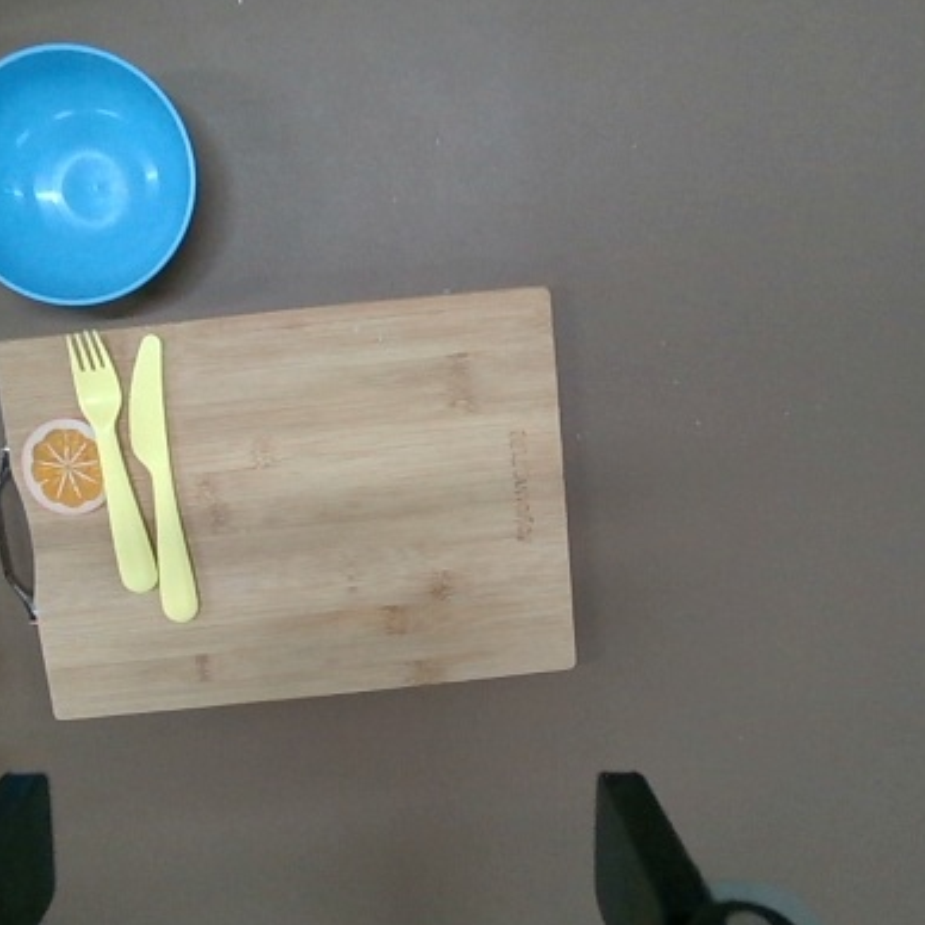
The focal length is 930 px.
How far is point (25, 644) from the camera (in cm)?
57.9
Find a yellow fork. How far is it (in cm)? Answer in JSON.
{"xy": [98, 387], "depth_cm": 53.8}
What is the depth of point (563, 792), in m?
0.603
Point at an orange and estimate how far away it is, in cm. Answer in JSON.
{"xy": [60, 458], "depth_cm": 54.5}
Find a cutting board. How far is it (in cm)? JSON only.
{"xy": [368, 447], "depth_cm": 55.3}
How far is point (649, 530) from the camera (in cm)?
57.9
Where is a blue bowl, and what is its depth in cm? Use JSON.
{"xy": [67, 149], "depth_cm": 52.2}
